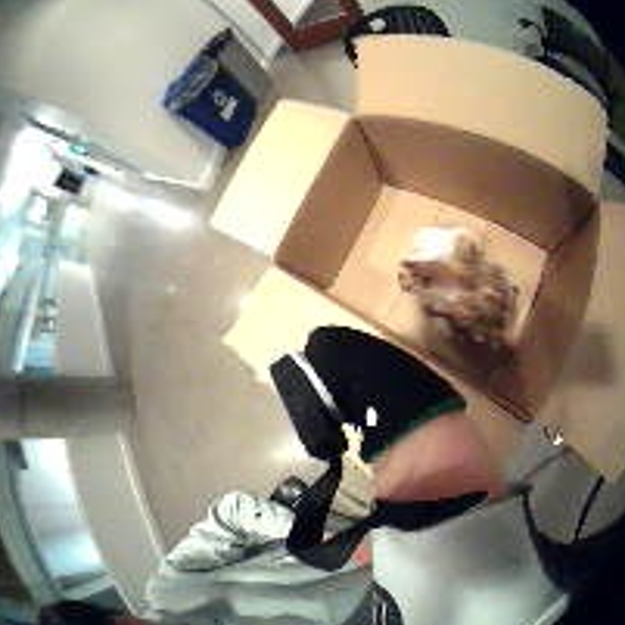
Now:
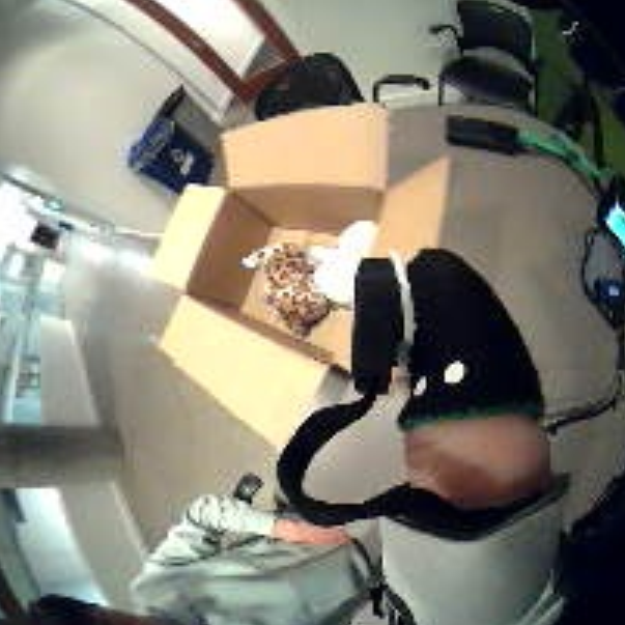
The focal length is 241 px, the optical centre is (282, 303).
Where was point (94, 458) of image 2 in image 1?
[105, 410]
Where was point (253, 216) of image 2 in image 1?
[370, 160]
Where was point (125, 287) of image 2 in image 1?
[150, 237]
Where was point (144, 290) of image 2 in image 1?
[170, 241]
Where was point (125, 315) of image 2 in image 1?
[148, 265]
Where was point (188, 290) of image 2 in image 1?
[277, 254]
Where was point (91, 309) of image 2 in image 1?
[113, 257]
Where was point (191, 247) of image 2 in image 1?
[287, 189]
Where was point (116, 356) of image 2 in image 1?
[136, 307]
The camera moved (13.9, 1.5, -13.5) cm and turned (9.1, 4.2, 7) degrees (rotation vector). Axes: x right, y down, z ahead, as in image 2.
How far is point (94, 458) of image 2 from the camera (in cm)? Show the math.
In image 1: (105, 410)
Lens distortion: too large to triangulate
Depth ≈ 175.6 cm
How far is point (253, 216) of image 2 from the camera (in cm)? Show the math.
In image 1: (370, 160)
Lens distortion: too large to triangulate
Depth ≈ 48.0 cm
